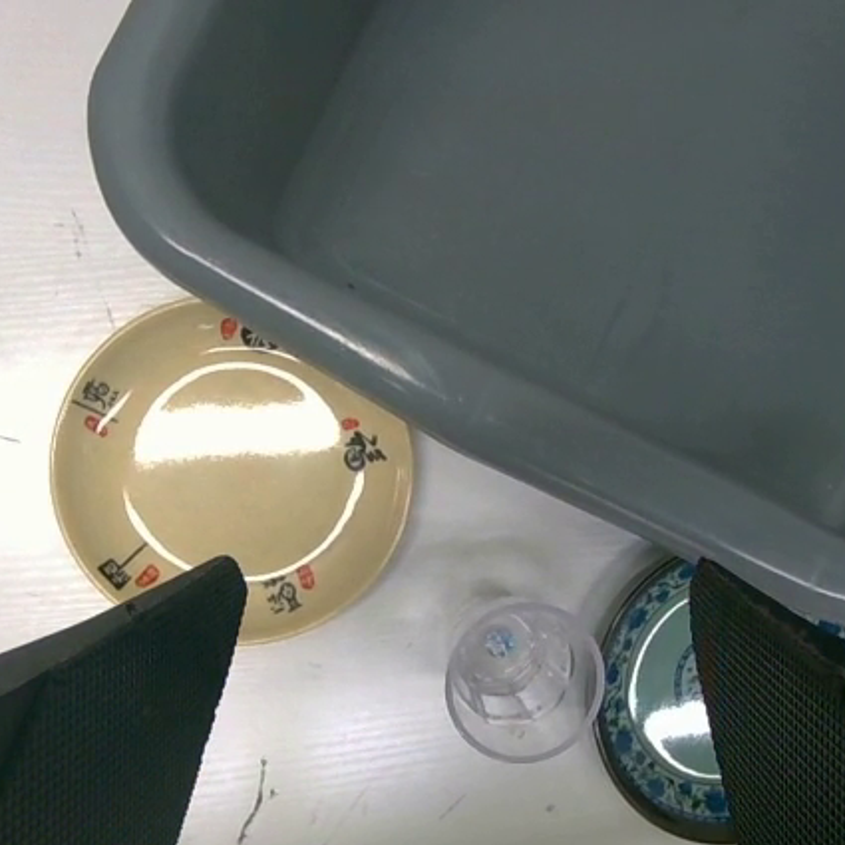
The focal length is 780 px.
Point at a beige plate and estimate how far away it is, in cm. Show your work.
Location: (203, 446)
Edges: (68, 395), (373, 580)
Size in the image = √((373 − 68)² + (580 − 395)²) = 357 px
Physical size ≈ 14.8 cm
Distance = focal length × physical size ÷ size in the image = 780 × 14.8 ÷ 357 = 32.3 cm
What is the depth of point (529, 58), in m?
0.359
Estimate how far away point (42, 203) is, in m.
0.328
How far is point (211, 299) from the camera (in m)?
0.213
